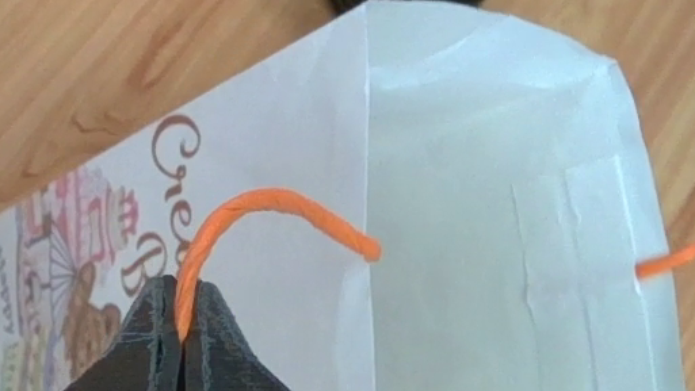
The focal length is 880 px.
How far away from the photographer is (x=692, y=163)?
554 millimetres

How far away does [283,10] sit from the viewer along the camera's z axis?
0.533 metres

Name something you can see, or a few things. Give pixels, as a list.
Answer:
- thin orange cord handle (263,199)

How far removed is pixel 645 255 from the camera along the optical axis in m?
0.290

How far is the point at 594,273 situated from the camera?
0.964ft

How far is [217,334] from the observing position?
0.371 ft

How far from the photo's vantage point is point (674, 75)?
0.567 meters
